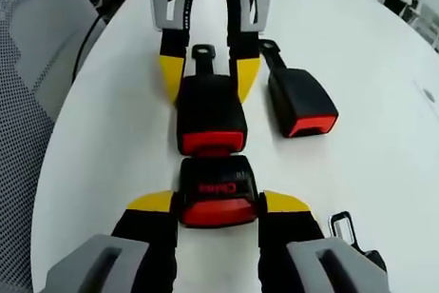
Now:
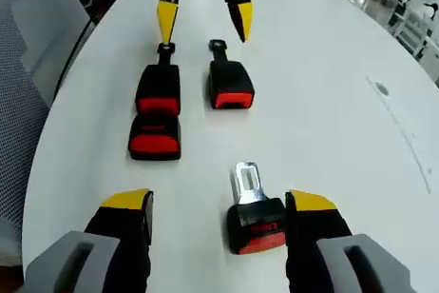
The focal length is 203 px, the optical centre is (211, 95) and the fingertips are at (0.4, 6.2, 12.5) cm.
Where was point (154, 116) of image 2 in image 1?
[208, 157]
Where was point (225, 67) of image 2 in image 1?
[290, 78]
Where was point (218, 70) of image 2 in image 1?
[283, 84]
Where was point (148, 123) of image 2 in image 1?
[207, 177]
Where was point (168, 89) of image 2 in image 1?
[221, 116]
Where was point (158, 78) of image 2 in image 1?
[204, 100]
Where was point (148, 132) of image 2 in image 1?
[211, 196]
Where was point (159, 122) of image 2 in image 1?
[220, 171]
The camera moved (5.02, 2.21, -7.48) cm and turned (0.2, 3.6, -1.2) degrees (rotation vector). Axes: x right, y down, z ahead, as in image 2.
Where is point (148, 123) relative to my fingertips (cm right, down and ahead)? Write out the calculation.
Match in image 1: (207, 177)
Lens distortion: small
With the camera's turn undone = (207, 177) rotated by (-0.2, -3.6, 1.2) degrees = (192, 178)
Parallax in y = 178 − 123 = 55 px
Pixels from centre = 178 − 95 = 83 px
Depth = (focal length × move down − pixels from centre × move ahead) ÷ parallax = (203 × 2.21 − 83 × (-7.48)) ÷ 55 = (448.63 − (-620.84)) ÷ 55 = 1069.47 ÷ 55 = 19.4 cm
Right of the camera ≈ -6.3 cm
Down from the camera ≈ 2.7 cm
Offset = (right, down, depth) − fingertips = (-6.3, 2.7, 19.4) − (0.4, 6.2, 12.5) = (-6.7, -3.5, 6.9) cm
Between the fingers? no
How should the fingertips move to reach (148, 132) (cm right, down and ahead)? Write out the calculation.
Match in image 1: (211, 196)
Lens distortion: large, but it has little effect on this depth
With the camera's turn undone = (211, 196) rotated by (-0.2, -3.6, 1.2) degrees = (196, 197)
Parallax in y = 197 − 132 = 65 px
Pixels from centre = 197 − 95 = 102 px
Depth = (focal length × move down − pixels from centre × move ahead) ÷ parallax = (203 × 2.21 − 102 × (-7.48)) ÷ 65 = (448.63 − (-762.96)) ÷ 65 = 1211.59 ÷ 65 = 18.6 cm
Right of the camera ≈ -6.0 cm
Down from the camera ≈ 3.5 cm
Offset = (right, down, depth) − fingertips = (-6.0, 3.5, 18.6) − (0.4, 6.2, 12.5) = (-6.4, -2.7, 6.1) cm
Between the fingers? no
